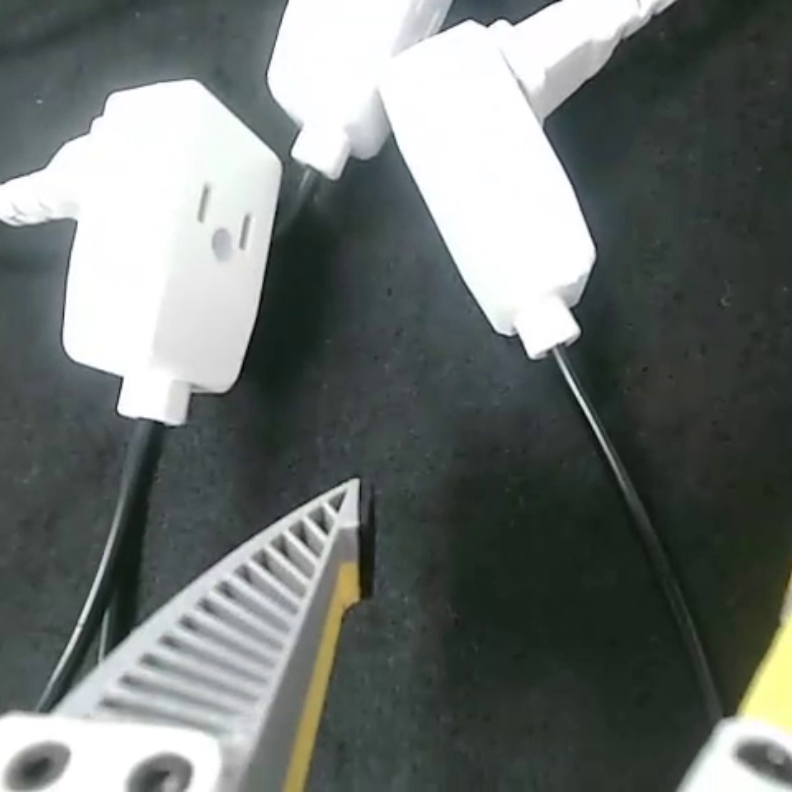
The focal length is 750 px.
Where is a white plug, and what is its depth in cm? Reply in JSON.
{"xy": [169, 185], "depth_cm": 12.4}
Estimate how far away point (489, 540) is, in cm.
14.2
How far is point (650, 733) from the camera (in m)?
0.132
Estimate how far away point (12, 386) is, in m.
0.166
